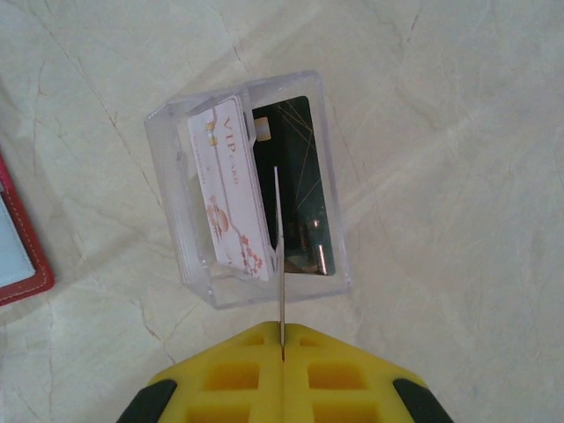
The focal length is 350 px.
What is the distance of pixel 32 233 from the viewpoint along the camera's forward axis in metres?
0.19

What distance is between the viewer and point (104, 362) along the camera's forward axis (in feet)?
0.69

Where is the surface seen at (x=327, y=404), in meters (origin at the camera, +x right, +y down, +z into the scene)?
(0.008, 0.032, 0.057)

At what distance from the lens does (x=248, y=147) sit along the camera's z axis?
0.496ft

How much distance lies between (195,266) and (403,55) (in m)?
0.19

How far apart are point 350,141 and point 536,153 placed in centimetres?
14.5

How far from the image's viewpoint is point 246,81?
0.665ft

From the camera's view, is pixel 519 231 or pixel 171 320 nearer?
pixel 171 320

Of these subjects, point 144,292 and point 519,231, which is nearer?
point 144,292

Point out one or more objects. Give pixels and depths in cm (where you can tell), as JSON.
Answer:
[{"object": "clear plastic box", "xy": [167, 159]}, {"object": "dark green card", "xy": [304, 175], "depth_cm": 16.0}, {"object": "white card printed VIP", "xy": [231, 194], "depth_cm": 17.2}]

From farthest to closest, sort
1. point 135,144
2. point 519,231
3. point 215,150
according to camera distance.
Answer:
1. point 519,231
2. point 135,144
3. point 215,150

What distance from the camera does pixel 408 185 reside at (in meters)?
0.23

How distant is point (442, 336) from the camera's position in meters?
0.26

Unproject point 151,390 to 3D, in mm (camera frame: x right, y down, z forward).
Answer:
(-22, 31, 60)

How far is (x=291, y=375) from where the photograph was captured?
0.211 feet

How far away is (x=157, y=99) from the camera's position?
0.637ft
